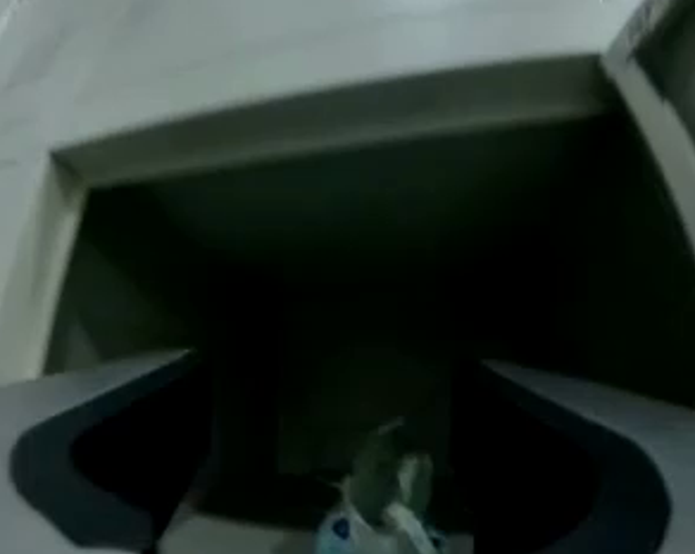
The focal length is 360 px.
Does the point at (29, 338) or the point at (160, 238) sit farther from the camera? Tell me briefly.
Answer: That would be the point at (160, 238).
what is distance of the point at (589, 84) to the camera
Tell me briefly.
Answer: Roughly 10.1 centimetres from the viewpoint.
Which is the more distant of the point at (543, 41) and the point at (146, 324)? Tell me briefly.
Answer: Farther: the point at (146, 324)
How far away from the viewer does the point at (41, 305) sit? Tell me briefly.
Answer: Somewhere near 12.9 centimetres.
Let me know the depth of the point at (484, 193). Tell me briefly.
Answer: 17.4 centimetres or so.
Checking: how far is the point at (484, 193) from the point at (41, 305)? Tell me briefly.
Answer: Just about 21.4 centimetres.
